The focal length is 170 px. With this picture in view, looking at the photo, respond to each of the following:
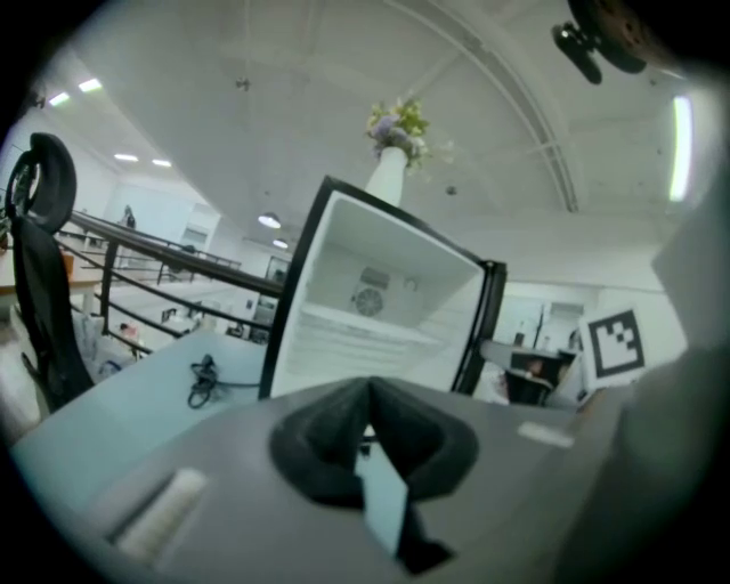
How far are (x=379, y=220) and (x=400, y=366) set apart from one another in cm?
44.9

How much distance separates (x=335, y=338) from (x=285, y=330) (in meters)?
0.247

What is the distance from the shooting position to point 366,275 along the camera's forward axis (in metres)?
0.480

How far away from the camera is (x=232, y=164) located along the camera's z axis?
2467 millimetres

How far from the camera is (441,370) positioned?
38.1 centimetres

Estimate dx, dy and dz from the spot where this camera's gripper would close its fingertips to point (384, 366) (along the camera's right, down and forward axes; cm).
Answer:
(5.2, 18.3, 41.0)

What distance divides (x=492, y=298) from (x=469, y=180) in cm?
308.4

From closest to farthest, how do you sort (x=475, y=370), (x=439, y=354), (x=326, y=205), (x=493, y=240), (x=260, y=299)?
(x=326, y=205) < (x=475, y=370) < (x=439, y=354) < (x=493, y=240) < (x=260, y=299)

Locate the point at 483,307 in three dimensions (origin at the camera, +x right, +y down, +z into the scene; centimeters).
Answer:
(26.8, 3.4, 34.9)

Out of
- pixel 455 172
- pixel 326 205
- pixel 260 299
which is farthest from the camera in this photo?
pixel 260 299

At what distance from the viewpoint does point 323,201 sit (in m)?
0.238

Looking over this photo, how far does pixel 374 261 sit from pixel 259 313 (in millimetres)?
4943

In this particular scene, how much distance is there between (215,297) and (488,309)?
5.631 meters

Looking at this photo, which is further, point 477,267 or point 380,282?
point 380,282

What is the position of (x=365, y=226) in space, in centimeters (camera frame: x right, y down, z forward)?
(-0.1, -12.6, 31.2)

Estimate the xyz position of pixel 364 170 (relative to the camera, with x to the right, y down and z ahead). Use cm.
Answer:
(-3.0, -212.7, 261.4)

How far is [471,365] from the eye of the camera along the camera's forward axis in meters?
0.331

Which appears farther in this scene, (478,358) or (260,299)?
(260,299)

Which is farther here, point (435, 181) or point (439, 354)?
point (435, 181)

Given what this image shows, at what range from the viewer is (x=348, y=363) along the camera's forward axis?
1.583 feet

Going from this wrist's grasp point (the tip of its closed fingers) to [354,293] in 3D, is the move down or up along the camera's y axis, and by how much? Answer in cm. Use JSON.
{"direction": "up", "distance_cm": 5.1}

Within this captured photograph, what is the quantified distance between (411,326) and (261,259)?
5.462 meters

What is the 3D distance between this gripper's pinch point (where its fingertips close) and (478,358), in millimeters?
341

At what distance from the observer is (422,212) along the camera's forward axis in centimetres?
328.0

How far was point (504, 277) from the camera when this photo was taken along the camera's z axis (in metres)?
0.327

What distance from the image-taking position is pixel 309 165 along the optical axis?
2673 millimetres

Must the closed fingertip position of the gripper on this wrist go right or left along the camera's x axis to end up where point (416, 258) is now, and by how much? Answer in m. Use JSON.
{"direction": "right", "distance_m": 0.113}
